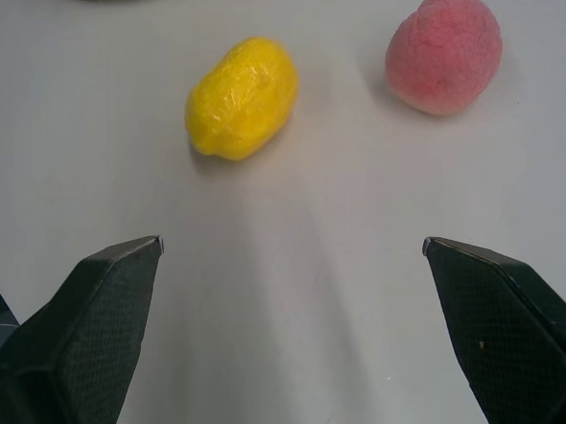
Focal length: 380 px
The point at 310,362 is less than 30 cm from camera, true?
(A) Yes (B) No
(A)
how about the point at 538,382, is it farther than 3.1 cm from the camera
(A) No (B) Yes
(B)
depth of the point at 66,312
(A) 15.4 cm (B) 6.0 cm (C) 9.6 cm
(B)
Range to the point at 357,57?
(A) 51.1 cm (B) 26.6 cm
(B)
